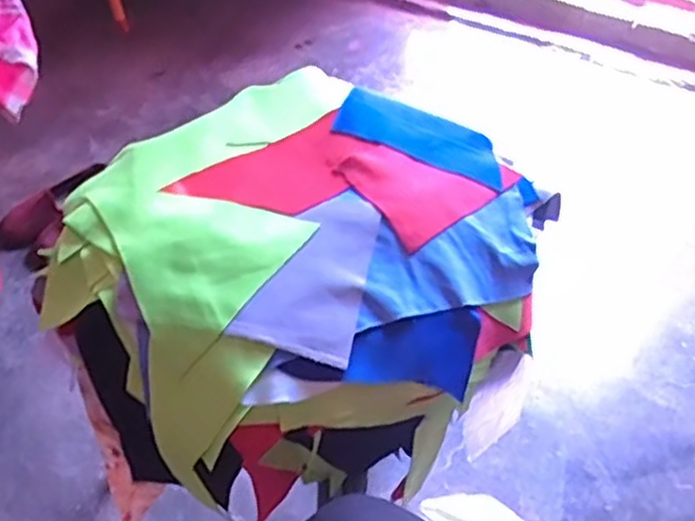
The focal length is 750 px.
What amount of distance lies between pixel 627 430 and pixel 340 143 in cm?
67.7

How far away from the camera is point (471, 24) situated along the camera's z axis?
1.919 meters

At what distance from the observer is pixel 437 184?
597 millimetres

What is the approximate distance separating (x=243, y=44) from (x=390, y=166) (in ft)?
3.760

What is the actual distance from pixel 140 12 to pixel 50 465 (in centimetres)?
134.2

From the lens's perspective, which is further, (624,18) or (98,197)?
(624,18)

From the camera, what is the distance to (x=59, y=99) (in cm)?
137.4

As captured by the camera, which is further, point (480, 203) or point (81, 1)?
point (81, 1)

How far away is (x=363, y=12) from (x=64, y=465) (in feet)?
4.549

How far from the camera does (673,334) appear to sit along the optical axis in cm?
117.1

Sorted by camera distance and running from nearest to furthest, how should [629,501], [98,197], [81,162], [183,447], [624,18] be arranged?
[183,447], [98,197], [629,501], [81,162], [624,18]

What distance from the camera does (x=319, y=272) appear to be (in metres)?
0.528

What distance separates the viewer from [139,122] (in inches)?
56.16

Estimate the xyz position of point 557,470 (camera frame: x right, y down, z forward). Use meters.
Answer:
(0.275, 0.276, 0.990)

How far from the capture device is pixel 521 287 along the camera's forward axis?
59.9 cm

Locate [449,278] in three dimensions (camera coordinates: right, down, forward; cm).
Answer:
(7.6, 1.3, 55.9)

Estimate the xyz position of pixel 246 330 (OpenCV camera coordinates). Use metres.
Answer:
(-0.067, 0.046, 0.496)

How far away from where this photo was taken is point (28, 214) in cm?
118.8

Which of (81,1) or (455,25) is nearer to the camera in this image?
(81,1)

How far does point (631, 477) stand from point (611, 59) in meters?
1.149

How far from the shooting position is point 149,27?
1935mm

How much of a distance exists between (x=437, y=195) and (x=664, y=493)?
2.055 feet

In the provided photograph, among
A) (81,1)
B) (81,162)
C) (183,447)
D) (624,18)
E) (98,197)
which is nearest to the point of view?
(183,447)
